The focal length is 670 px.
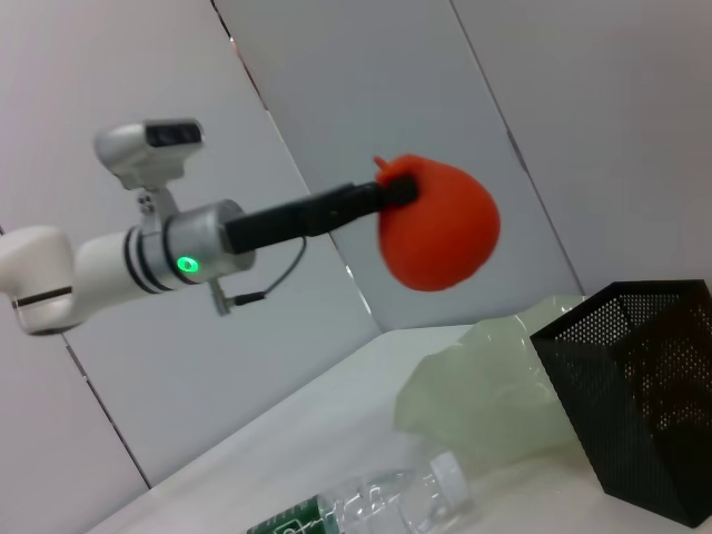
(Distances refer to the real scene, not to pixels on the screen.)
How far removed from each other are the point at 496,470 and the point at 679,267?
0.265m

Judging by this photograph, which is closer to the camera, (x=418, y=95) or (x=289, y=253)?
(x=418, y=95)

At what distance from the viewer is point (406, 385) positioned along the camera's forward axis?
60.0cm

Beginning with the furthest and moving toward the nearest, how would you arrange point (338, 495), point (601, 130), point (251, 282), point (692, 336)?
point (251, 282)
point (601, 130)
point (338, 495)
point (692, 336)

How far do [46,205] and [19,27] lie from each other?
0.750 feet

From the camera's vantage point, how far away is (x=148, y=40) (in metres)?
0.937

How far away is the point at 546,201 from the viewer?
0.702m

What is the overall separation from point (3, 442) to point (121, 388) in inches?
5.67

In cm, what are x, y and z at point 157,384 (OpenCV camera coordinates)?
(-27.4, 15.4, 90.2)

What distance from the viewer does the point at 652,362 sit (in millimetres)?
343

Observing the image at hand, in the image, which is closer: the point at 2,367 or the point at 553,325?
the point at 553,325

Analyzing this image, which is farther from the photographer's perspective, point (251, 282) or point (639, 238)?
point (251, 282)

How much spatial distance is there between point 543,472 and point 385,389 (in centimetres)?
34.6

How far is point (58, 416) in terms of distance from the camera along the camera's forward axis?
84.2 cm

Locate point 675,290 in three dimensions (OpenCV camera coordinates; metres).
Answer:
(0.173, 0.012, 0.378)

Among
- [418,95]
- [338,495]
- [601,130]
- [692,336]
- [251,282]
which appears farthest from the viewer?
[251,282]

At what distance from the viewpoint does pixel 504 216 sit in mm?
757

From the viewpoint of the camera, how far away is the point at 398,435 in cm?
65.5

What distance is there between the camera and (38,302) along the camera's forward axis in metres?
0.536

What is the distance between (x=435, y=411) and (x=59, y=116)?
62.8cm

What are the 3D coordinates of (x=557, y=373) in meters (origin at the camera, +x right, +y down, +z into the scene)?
(0.114, 0.061, 0.397)

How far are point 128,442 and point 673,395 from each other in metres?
0.722

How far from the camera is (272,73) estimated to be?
972 millimetres
